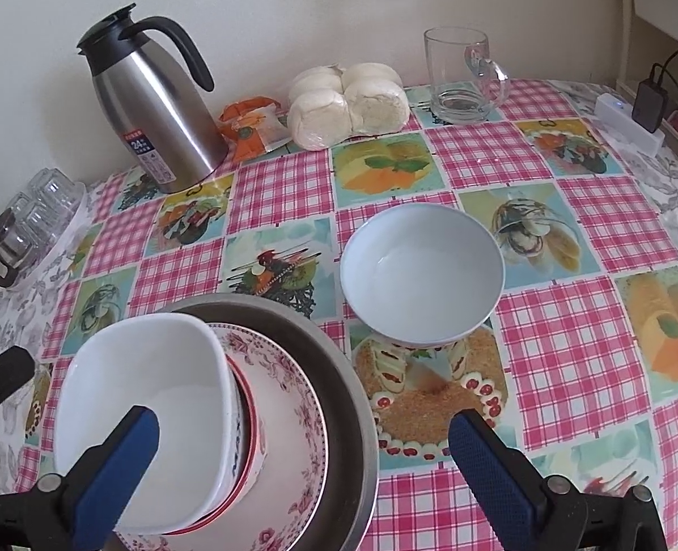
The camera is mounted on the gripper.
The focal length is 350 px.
Which is the closer of the two, pixel x=435, y=475 or pixel x=279, y=272?
pixel x=435, y=475
Which is the closer of the two, pixel x=142, y=381 or pixel x=478, y=245?
pixel x=142, y=381
Which is the closer of the two, pixel x=303, y=237 or pixel x=477, y=283?
pixel x=477, y=283
Work out how far pixel x=309, y=378 is from the camera's viewpoint. Measure in cm.
approx. 20.6 centimeters
